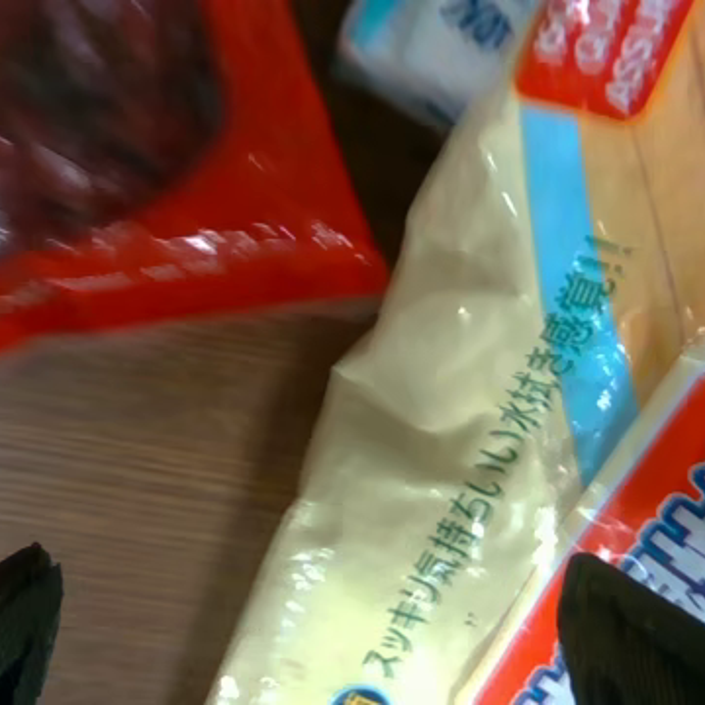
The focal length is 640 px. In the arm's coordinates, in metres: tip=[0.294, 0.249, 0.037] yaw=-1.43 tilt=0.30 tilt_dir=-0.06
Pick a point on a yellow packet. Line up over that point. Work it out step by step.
Yellow packet: pixel (470, 392)
Going straight down, the gripper lands at: (292, 478)
Offset right in the picture ≈ 0.028 m
Offset up in the picture ≈ 0.026 m
Picture right, in the arm's axes = (cos(yaw), sin(yaw)) = (cos(-1.43), sin(-1.43)) = (0.140, -0.990)
Picture up, in the arm's axes = (-sin(yaw), cos(yaw)) = (0.990, 0.140)
Move = offset right × picture right + offset up × picture up = 0.028 × (0.140, -0.990) + 0.026 × (0.990, 0.140) = (0.030, -0.024) m
Goal = tip + move = (0.294, 0.249) + (0.030, -0.024) = (0.324, 0.225) m
Length of the move = √(0.030² + (-0.024)²) = 0.038 m
Already lined up (within 0.02 m)? 0.038 ≥ 0.02, so no
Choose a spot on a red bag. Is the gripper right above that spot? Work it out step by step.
Red bag: pixel (20, 177)
Going straight down, the gripper lands at: (292, 478)
Offset right in the picture ≈ -0.045 m
Offset up in the picture ≈ 0.061 m
Picture right, in the arm's axes = (cos(yaw), sin(yaw)) = (cos(-1.43), sin(-1.43)) = (0.140, -0.990)
Picture up, in the arm's axes = (-sin(yaw), cos(yaw)) = (0.990, 0.140)
Move = offset right × picture right + offset up × picture up = -0.045 × (0.140, -0.990) + 0.061 × (0.990, 0.140) = (0.054, 0.053) m
Goal = tip + move = (0.294, 0.249) + (0.054, 0.053) = (0.348, 0.302) m
Length of the move = √(0.054² + 0.053²) = 0.076 m
Lined up (within 0.02 m)? 0.076 ≥ 0.02, so no
